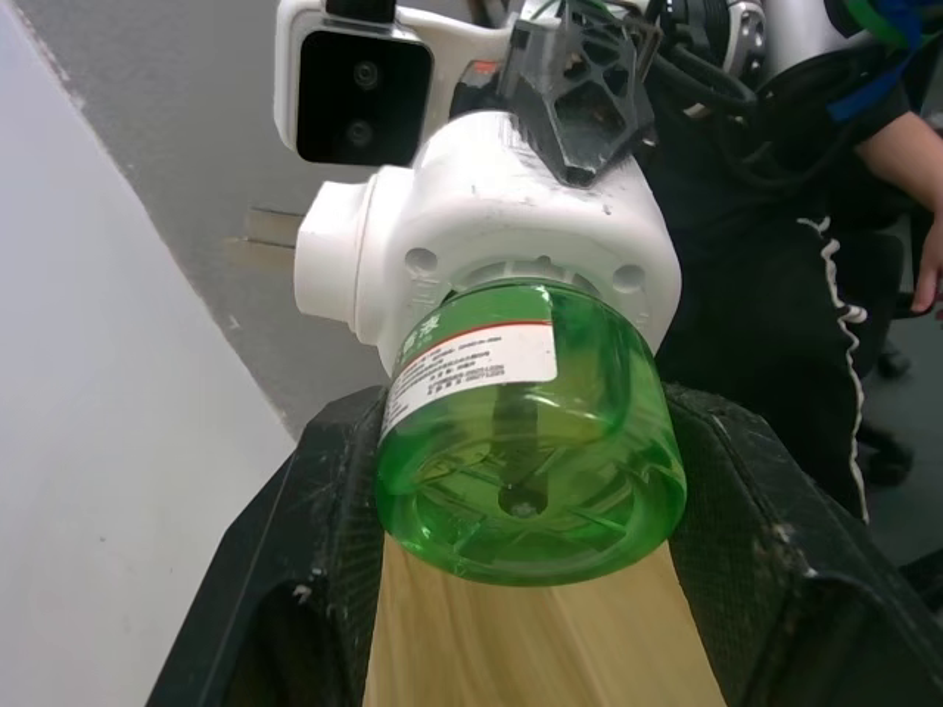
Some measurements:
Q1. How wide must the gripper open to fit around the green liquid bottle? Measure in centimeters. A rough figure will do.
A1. 4 centimetres

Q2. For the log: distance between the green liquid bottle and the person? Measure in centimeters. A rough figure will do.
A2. 105 centimetres

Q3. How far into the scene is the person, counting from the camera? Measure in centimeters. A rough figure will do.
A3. 88 centimetres

